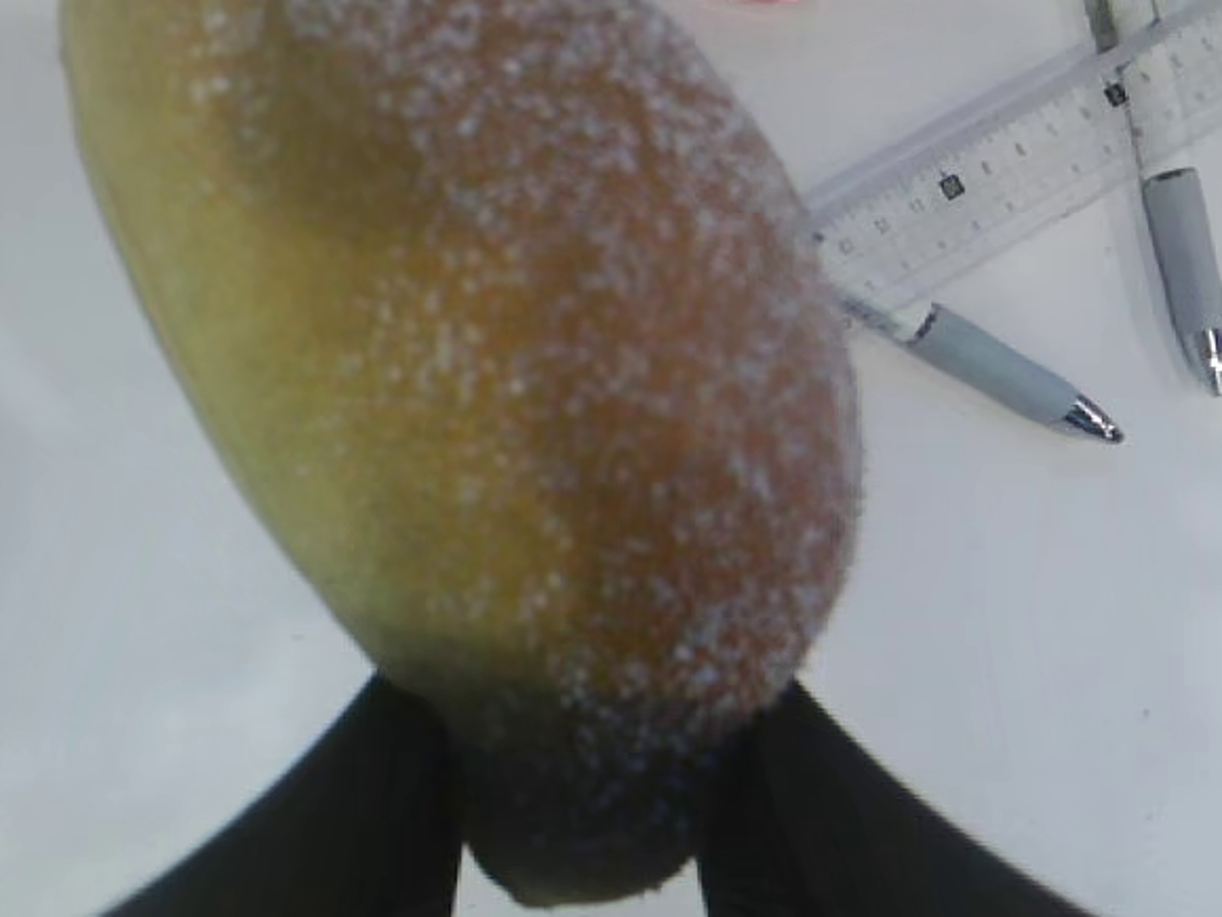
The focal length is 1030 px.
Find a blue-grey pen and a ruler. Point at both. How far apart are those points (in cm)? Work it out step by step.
Blue-grey pen: pixel (932, 332), depth ≈ 24.4 cm
Ruler: pixel (1027, 154), depth ≈ 25.2 cm
Gap in the image plane ≈ 5.0 cm
Depth gap = 25.2 − 24.4 = 0.8 cm
Straight-line distance = √(gap in the image plane² + depth gap²) = √(5.0² + 0.8²) = 5.1 cm
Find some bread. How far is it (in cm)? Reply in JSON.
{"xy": [464, 243], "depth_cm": 7.3}
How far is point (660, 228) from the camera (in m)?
0.077
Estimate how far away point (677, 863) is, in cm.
9.7
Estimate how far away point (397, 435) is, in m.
0.077
